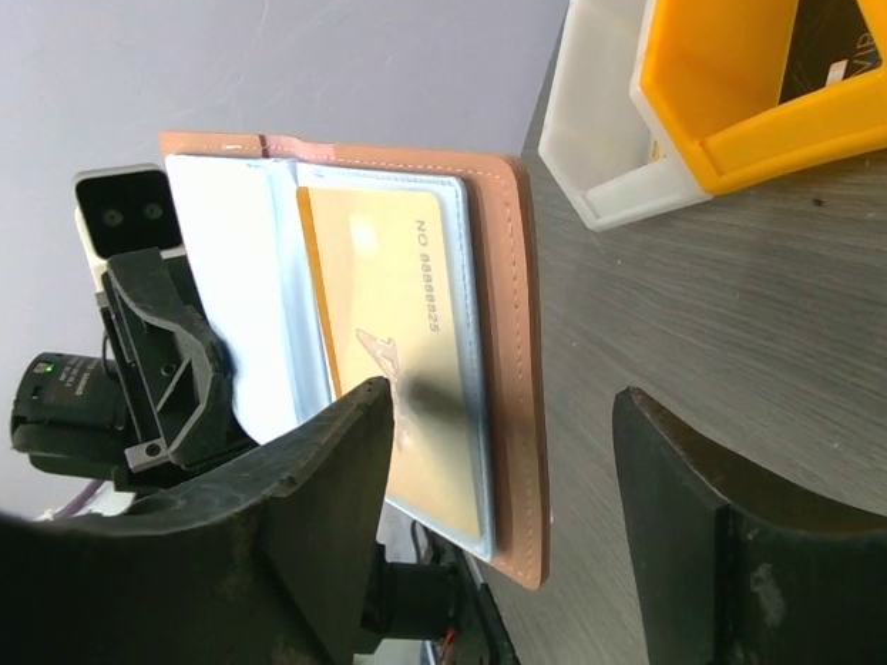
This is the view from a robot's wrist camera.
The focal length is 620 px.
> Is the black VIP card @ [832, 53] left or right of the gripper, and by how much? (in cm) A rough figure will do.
right by 15
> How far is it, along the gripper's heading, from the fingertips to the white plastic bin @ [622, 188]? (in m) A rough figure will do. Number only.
0.21
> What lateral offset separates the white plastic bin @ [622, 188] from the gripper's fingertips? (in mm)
right by 66
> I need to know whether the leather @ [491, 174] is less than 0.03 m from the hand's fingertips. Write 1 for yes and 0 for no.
0
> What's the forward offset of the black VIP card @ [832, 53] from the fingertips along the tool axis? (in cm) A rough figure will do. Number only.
19
